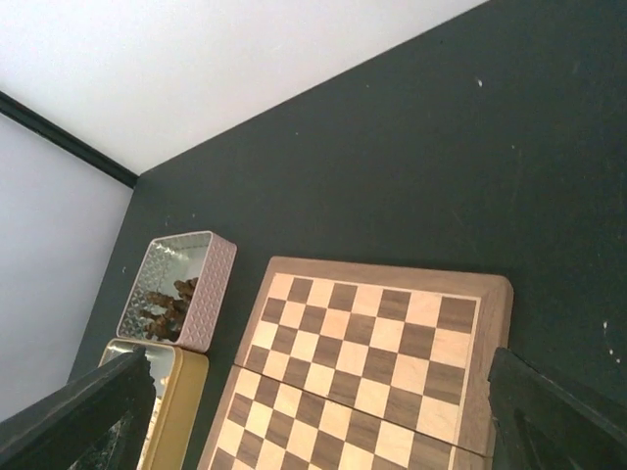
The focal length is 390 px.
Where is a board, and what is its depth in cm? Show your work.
Pixel: (393, 343)
Edges: (362, 410), (412, 268)
Apparent size = √((412 - 362)² + (410 - 268)²) = 151 px
Real size ≈ 14.3 cm
Distance = focal length × real size / apparent size = 390 × 14.3 / 151 = 36.9 cm
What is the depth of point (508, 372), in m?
0.084
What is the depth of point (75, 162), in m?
0.905
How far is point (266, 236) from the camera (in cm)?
57.1
